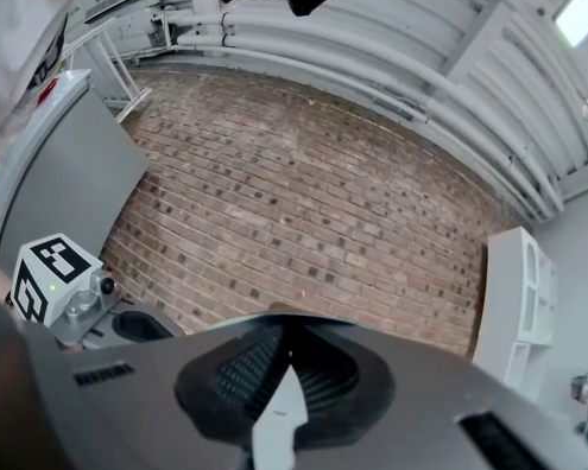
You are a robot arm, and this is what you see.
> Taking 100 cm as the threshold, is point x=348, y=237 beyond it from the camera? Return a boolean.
False
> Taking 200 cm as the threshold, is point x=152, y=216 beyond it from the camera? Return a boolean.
False
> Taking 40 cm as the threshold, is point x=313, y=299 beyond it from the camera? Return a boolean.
True
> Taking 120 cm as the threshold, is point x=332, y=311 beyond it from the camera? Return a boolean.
False
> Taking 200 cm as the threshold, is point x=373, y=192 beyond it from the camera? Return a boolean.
False
